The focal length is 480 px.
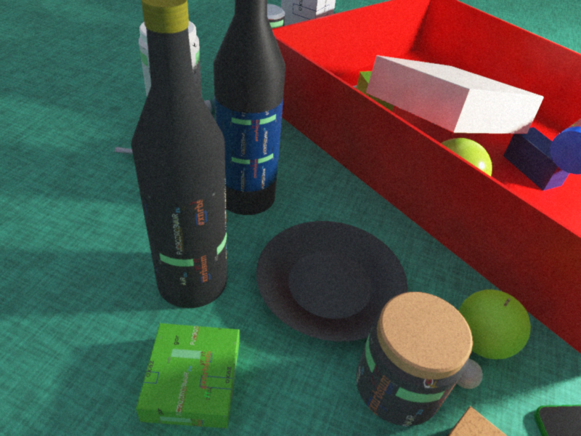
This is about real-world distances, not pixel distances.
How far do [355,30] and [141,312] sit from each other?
0.613m

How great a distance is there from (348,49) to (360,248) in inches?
17.67

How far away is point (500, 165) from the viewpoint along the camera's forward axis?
2.376 ft

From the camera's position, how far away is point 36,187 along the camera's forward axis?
61.3 centimetres

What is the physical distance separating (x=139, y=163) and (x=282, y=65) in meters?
0.197

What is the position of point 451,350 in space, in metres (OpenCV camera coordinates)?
(0.127, 0.104, 0.376)

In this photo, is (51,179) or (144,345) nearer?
(144,345)

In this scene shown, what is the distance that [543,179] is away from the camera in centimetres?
68.2

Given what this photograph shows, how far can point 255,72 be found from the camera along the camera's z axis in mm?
475

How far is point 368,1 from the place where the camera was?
1.177 m

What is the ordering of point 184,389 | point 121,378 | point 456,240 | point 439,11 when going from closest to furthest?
point 184,389, point 121,378, point 456,240, point 439,11

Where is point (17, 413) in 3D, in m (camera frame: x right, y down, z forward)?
(-0.236, 0.168, 0.412)

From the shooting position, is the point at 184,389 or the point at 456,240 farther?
the point at 456,240

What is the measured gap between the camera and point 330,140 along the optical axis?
697mm

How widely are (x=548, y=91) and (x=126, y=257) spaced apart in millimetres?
731

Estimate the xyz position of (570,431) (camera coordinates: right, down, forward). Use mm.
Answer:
(253, 192, 431)

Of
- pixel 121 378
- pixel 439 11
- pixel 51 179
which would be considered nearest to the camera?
pixel 121 378

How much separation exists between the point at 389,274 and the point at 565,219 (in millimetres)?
288

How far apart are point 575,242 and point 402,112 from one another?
1.365 ft

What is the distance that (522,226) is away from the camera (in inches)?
19.55

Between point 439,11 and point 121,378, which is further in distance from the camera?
point 439,11

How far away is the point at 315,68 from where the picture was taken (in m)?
0.661

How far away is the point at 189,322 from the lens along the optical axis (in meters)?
0.489
